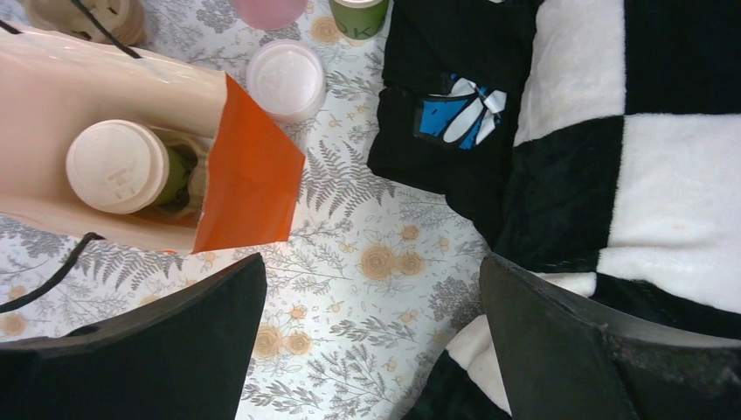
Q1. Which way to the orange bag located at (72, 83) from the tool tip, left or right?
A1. left

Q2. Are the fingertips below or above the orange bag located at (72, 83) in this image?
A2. below

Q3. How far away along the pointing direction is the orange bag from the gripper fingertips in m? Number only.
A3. 0.215

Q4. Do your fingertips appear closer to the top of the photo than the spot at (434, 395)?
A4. yes

